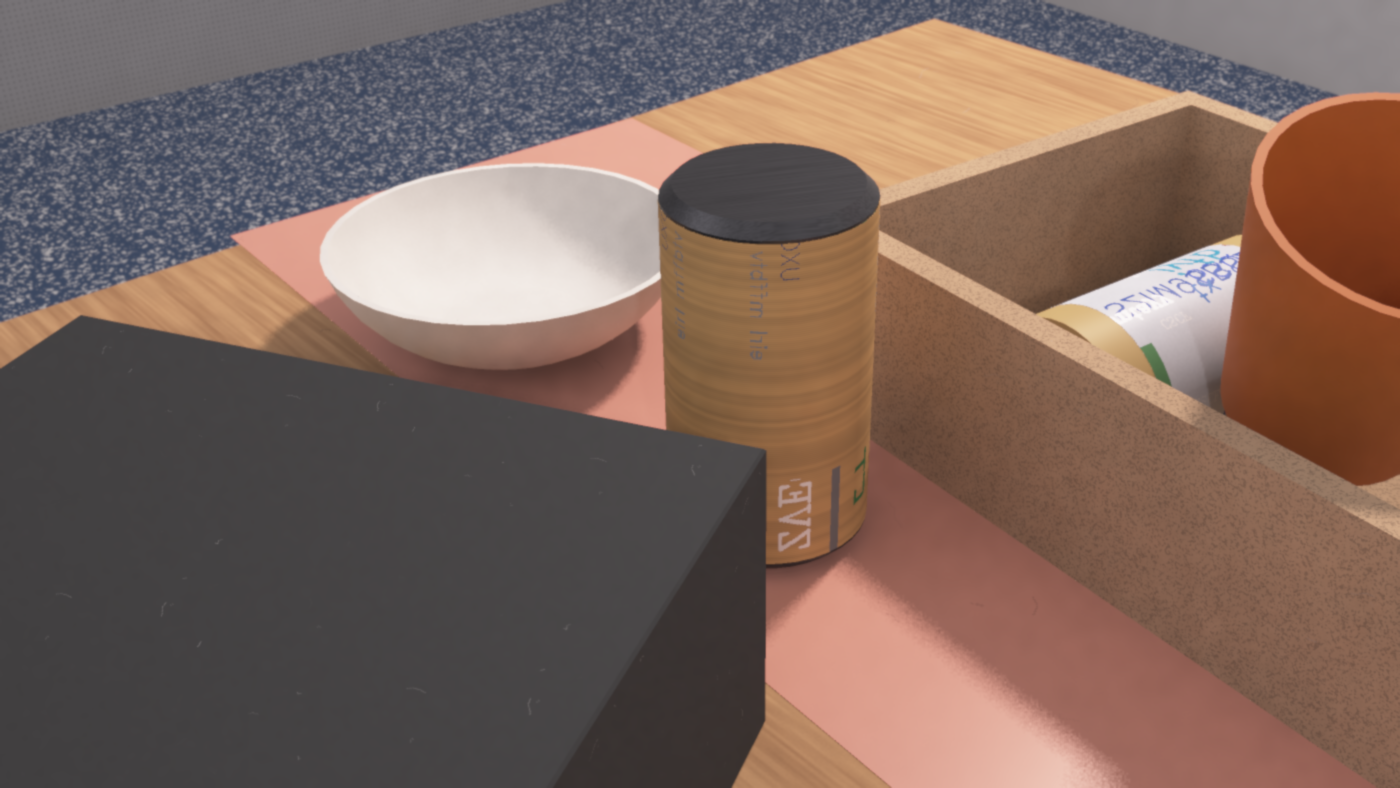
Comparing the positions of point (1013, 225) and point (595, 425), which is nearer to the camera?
point (595, 425)

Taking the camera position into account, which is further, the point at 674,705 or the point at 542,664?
the point at 674,705

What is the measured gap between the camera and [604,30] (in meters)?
3.557

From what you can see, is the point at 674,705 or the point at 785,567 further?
the point at 785,567

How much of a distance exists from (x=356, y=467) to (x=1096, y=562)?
0.755 feet

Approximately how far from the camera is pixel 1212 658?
453mm

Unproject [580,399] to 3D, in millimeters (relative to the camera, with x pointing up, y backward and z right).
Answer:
(-2, -592, -45)

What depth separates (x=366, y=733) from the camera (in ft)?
1.012

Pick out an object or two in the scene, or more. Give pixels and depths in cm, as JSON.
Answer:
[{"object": "bowl", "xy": [500, 263], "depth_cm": 67.4}]

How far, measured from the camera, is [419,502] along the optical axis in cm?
37.6

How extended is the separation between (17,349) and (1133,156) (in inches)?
18.02

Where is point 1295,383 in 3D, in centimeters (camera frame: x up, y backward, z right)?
(0.3, -44.6, 17.0)

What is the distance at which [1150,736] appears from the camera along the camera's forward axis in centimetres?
43.4

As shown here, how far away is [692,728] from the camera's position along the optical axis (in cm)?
37.6

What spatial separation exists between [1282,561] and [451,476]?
0.221 metres

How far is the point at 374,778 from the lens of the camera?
29.8 cm

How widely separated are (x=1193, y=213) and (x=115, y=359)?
43.2 cm

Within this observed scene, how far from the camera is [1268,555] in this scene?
0.422m
